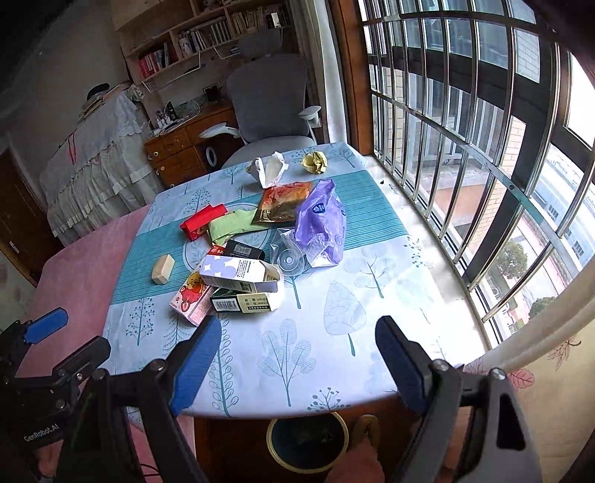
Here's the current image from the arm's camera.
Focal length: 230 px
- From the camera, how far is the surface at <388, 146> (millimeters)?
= 1043
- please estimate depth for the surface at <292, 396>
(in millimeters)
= 246
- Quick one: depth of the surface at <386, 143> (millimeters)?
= 1030
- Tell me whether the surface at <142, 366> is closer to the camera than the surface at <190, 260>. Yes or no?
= yes
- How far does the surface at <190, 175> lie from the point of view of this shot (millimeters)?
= 1440
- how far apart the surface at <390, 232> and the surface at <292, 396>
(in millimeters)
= 308
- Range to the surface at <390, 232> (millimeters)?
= 381
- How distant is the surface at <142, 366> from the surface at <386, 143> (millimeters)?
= 1309
